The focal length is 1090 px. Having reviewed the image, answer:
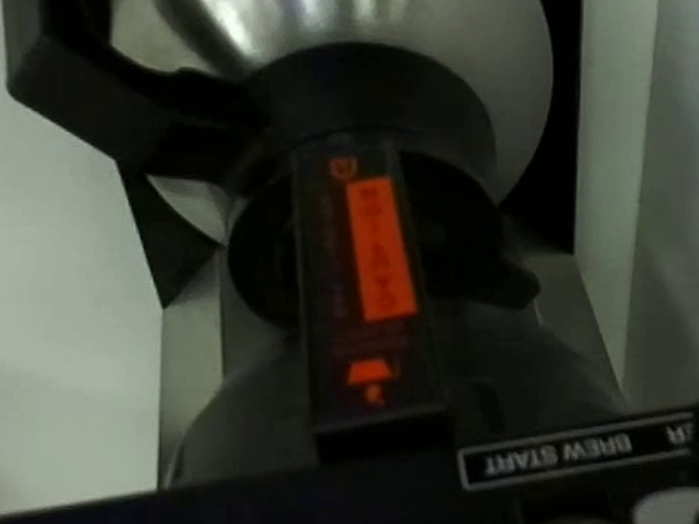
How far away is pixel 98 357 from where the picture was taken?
660 millimetres

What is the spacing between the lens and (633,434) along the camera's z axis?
0.18 m

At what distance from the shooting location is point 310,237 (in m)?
0.24

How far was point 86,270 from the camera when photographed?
0.61 meters

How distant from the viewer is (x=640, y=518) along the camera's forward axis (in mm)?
164

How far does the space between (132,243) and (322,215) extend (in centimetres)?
37.6

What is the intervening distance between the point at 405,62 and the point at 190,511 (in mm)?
242

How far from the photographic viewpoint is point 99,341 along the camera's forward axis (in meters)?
0.65

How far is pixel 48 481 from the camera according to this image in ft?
2.41

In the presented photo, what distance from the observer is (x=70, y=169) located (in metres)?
0.57

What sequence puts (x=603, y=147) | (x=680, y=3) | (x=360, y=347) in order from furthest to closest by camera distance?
(x=603, y=147), (x=680, y=3), (x=360, y=347)

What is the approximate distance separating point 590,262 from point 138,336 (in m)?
0.27

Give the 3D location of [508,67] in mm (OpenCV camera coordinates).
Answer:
(63, -76, 429)

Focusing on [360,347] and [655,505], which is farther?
[360,347]

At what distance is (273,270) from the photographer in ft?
1.22

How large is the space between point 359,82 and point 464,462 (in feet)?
0.71

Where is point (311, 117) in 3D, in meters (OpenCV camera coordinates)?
(-0.011, -0.047, 0.370)

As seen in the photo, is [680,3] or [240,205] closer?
[240,205]

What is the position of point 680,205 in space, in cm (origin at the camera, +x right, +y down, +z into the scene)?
(17.0, -3.1, 54.7)

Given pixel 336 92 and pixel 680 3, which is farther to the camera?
pixel 680 3

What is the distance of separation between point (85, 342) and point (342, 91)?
32.9 centimetres

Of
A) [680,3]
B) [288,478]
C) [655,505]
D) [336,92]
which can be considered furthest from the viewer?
[680,3]

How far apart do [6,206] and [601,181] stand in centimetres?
30.8
